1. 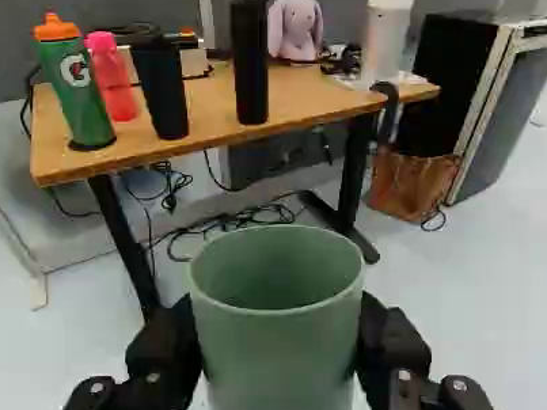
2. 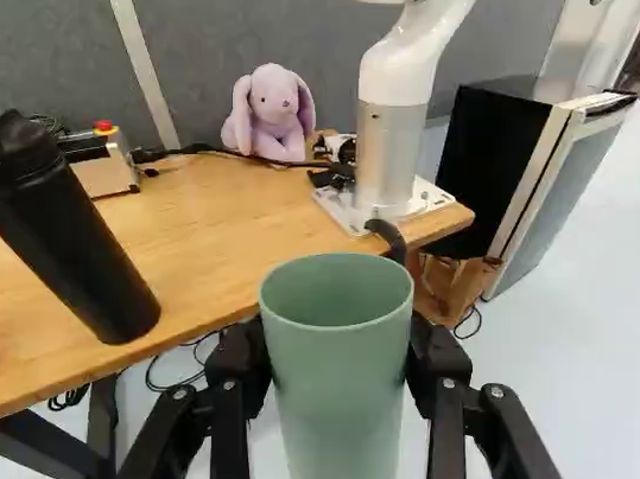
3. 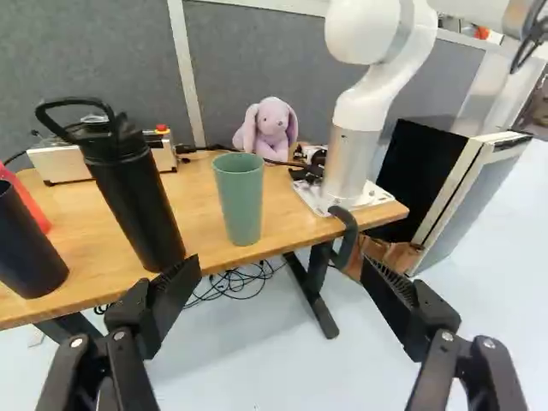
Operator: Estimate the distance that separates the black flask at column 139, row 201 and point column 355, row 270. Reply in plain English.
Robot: Going straight from the black flask at column 139, row 201 to point column 355, row 270 covers 45.3 in.
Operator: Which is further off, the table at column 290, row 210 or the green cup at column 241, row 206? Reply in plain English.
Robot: Seen from the camera, of the table at column 290, row 210 and the green cup at column 241, row 206 the further one is the table.
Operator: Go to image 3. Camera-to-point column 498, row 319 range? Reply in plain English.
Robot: The depth of point column 498, row 319 is 40.9 in.
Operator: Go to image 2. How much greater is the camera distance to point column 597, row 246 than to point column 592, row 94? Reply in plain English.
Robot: Taking point column 592, row 94 as the reference, point column 597, row 246 is farther away by 23.4 in.
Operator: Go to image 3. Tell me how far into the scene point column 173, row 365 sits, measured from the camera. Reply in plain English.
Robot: The distance from the camera to point column 173, row 365 comes out to 31.6 in.
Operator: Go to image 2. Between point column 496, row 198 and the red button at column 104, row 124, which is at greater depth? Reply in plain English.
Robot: Of point column 496, row 198 and the red button at column 104, row 124, the one farther from the camera is point column 496, row 198.
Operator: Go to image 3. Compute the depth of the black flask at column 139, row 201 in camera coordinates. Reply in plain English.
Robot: Along the camera's viewing axis, the black flask at column 139, row 201 is 10.8 in out.
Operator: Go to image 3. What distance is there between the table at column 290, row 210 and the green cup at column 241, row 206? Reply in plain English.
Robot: A string stretched from the table at column 290, row 210 to the green cup at column 241, row 206 would measure 7.9 in.
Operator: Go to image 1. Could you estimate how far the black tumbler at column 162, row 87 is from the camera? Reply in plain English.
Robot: The camera sees the black tumbler at column 162, row 87 at a depth of 26.0 in.
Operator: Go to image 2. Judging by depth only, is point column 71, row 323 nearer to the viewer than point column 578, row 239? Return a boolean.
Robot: True
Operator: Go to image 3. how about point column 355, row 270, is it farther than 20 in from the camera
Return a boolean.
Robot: True
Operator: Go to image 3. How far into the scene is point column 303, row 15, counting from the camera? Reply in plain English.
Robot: Looking through the camera, point column 303, row 15 is about 28.8 in away.
